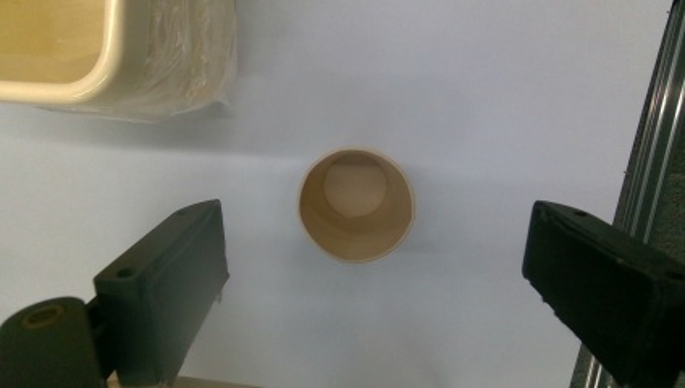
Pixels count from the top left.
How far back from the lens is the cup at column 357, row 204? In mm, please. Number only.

291

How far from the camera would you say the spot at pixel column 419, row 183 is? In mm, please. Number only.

291

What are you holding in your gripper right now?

Nothing, as the gripper's fingers are open and not touching any object.

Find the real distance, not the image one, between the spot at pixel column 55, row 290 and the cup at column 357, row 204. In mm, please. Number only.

290

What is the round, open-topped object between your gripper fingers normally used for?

It looks like a cup, which is normally used for holding drinks.

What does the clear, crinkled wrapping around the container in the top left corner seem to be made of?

It seems to be made of thin, clear plastic.

